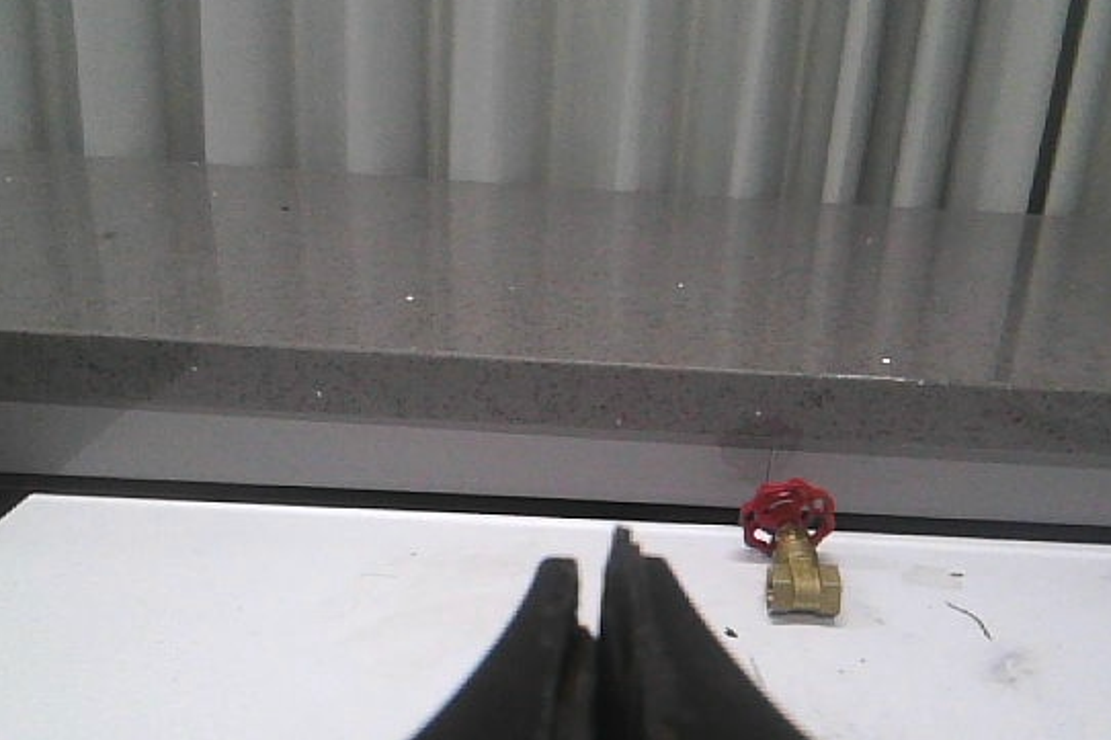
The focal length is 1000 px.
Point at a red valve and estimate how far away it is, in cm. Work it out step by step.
Location: (782, 505)
Opposite edges: (740, 522), (835, 505)
Span in the image = sqrt((835 - 740)^2 + (522 - 505)^2) = 97 px
Actual span ≈ 5.1 cm
Depth = focal length * actual span / span in the image = 1000 * 5.1 / 97 = 52.6 cm
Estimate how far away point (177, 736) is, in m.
0.39
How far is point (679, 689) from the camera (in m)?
0.09
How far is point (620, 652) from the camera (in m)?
0.10
